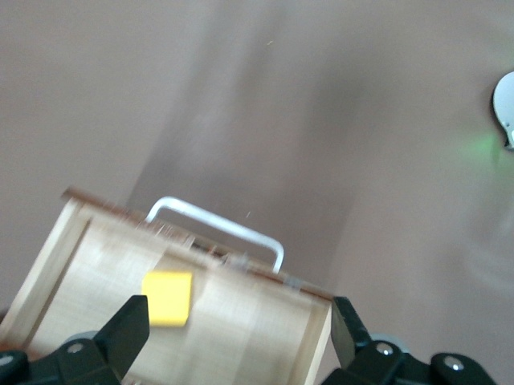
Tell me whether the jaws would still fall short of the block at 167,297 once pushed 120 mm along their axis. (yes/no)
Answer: yes
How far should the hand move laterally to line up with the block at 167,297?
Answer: Close to 9.5 cm left.
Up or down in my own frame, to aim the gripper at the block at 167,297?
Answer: The gripper should go down.
